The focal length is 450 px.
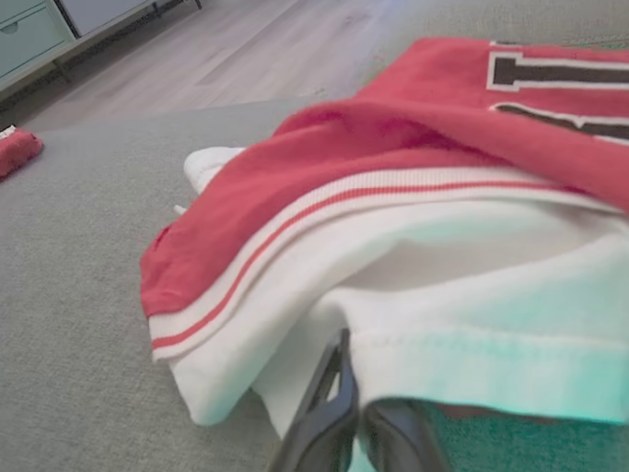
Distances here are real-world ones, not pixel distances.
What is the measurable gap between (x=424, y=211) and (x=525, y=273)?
28mm

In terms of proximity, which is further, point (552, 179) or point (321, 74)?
point (321, 74)

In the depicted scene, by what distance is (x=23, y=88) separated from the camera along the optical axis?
2.342m

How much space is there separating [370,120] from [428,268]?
0.058 meters

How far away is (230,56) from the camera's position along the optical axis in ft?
6.377

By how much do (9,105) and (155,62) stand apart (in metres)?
0.720

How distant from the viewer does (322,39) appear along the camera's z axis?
1.800m

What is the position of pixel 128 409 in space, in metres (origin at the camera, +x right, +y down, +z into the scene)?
(-0.060, 0.056, 0.144)

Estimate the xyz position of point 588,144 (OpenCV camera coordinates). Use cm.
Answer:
(6.7, -2.3, 11.0)

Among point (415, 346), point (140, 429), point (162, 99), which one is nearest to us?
point (415, 346)

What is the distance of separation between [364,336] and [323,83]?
4.696 feet

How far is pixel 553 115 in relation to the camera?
0.440ft

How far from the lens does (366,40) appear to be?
5.436ft

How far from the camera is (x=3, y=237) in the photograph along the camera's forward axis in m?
0.275

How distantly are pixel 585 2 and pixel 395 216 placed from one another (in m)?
0.425

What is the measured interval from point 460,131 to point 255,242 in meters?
0.064

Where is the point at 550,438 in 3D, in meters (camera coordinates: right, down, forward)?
(0.056, 0.048, 0.098)

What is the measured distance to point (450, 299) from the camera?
0.297ft

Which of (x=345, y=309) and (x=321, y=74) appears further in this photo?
(x=321, y=74)

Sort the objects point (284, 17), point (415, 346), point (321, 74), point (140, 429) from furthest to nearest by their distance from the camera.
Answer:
point (284, 17) > point (321, 74) > point (140, 429) > point (415, 346)

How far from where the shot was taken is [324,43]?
1741 millimetres

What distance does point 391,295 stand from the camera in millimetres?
100

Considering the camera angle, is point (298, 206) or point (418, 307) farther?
point (298, 206)
